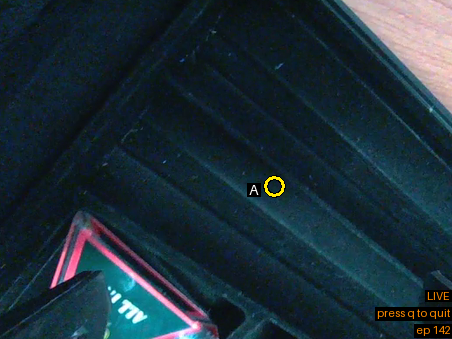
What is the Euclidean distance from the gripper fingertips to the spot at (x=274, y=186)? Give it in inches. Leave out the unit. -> 1.9
